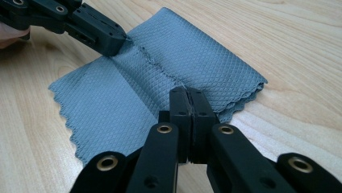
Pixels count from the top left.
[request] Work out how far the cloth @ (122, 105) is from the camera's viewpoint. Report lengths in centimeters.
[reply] Roughly 12.3 cm.
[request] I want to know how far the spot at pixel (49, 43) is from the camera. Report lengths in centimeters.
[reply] Roughly 19.2 cm.
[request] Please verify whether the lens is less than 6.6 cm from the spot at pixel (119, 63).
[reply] No.
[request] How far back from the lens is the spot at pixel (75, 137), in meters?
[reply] Roughly 0.120 m.
